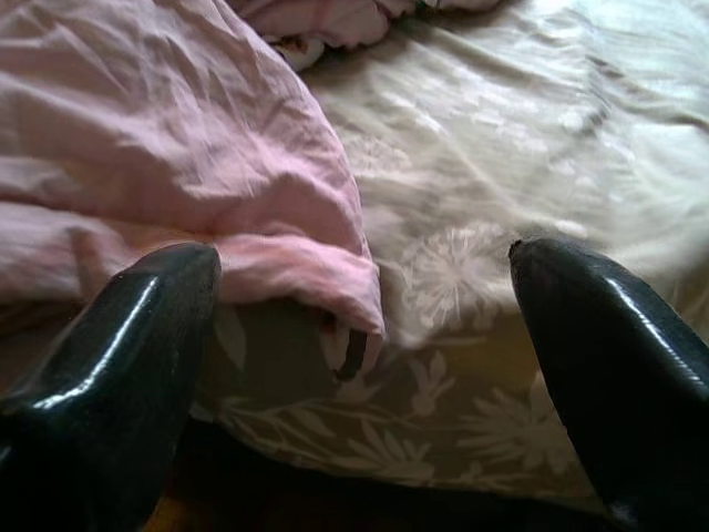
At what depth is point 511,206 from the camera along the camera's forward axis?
310mm

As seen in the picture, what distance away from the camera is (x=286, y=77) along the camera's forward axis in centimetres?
28.1

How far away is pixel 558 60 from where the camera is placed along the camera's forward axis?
0.47 meters

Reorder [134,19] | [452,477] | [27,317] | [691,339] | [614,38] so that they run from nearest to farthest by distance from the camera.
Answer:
[691,339] < [27,317] < [134,19] < [452,477] < [614,38]

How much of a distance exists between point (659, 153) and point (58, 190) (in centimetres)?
43.1

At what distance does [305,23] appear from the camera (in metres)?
0.39

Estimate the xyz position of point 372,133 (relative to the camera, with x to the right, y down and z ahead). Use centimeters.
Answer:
(1.8, -10.3, 35.6)

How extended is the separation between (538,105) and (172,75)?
319 mm

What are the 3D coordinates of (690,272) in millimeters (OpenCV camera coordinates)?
(206, 7, 264)

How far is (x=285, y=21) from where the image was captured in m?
0.38

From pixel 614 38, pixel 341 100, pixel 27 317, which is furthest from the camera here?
pixel 614 38

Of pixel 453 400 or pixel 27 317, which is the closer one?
pixel 27 317

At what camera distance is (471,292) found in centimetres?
26.8

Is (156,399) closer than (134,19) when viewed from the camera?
Yes

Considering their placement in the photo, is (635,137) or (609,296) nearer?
(609,296)

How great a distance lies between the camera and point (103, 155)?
21.4cm

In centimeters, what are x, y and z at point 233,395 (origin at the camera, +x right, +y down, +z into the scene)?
(-8.5, 9.8, 32.0)

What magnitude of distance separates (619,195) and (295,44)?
29.5 cm

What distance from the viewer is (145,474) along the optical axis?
0.07 metres

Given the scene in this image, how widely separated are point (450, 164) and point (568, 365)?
27.7 centimetres

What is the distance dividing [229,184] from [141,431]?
0.18 meters

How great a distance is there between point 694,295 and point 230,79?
309mm

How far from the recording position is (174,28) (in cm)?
25.8
